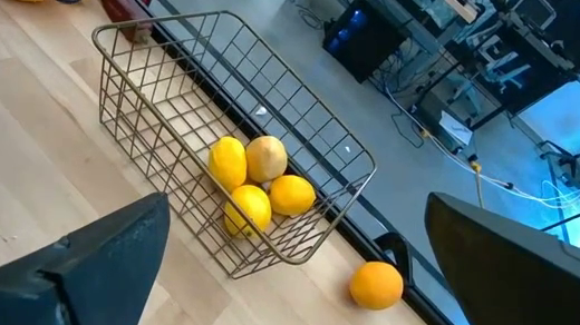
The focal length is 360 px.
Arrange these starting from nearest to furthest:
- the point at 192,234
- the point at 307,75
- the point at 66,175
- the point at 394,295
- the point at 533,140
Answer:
the point at 66,175 → the point at 192,234 → the point at 394,295 → the point at 307,75 → the point at 533,140

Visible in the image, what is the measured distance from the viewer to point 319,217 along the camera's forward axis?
1.740 feet

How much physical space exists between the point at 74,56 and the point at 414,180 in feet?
8.412

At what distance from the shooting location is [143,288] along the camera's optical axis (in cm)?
8.9

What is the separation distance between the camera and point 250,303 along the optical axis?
1.304 feet

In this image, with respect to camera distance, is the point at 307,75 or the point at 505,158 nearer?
the point at 307,75

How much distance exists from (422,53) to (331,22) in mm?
871

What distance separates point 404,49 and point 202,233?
3548mm

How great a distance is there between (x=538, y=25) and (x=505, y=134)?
1.756 meters

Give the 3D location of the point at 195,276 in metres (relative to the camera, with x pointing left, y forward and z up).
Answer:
(0.099, 0.378, -0.119)

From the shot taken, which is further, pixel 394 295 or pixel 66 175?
pixel 394 295

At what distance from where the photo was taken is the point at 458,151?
3365mm

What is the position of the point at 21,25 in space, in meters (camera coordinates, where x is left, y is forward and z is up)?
(0.328, 0.417, 0.168)

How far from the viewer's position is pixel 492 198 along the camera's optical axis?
324.7 centimetres

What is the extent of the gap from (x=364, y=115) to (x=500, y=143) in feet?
7.380

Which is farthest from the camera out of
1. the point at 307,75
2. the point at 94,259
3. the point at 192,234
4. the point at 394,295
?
the point at 307,75

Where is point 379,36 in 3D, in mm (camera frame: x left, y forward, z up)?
(-712, 2922, 1010)

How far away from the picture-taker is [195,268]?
383 mm

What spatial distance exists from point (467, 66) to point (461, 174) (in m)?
1.088

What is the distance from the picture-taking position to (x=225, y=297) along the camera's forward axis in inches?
15.12

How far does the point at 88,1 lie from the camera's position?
1.645 feet

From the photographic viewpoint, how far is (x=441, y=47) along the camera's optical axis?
3.088m
